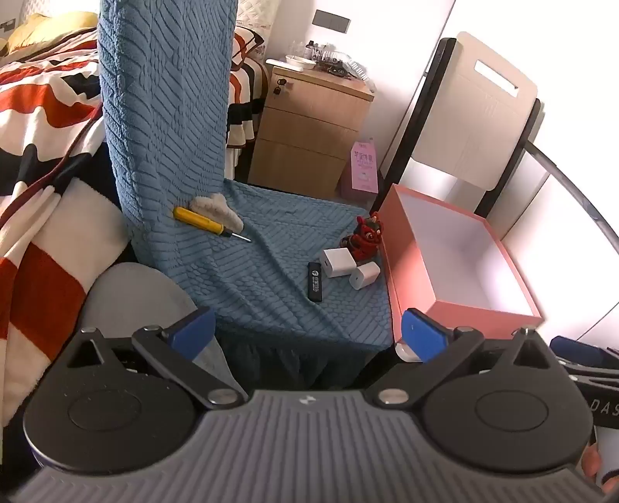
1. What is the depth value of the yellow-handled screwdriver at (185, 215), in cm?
44.5 centimeters
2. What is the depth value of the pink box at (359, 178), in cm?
145.0 centimeters
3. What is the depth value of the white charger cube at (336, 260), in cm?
52.5 centimeters
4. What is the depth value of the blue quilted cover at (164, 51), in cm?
23.6 centimeters
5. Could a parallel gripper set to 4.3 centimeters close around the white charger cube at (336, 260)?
no
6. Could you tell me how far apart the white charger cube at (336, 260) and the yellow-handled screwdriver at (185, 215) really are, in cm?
27.5 centimeters
